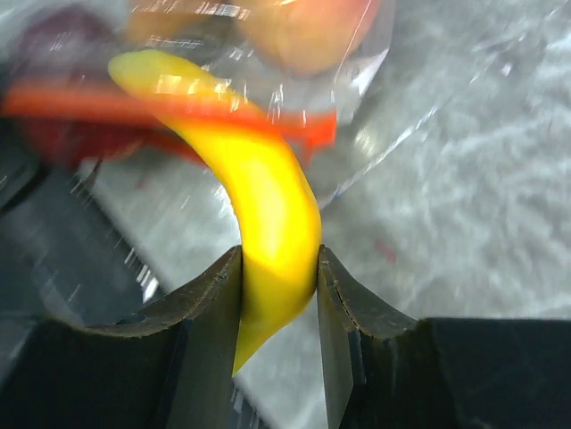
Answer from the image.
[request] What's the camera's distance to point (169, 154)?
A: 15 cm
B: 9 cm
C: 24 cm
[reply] C
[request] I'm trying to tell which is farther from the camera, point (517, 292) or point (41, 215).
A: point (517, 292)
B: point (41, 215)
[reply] B
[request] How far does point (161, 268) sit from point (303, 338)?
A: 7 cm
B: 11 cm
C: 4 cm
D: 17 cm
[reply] B
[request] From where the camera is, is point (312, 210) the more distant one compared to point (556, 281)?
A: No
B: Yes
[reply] A
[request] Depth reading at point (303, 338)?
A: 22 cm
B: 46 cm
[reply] A
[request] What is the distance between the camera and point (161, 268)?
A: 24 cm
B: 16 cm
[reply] A
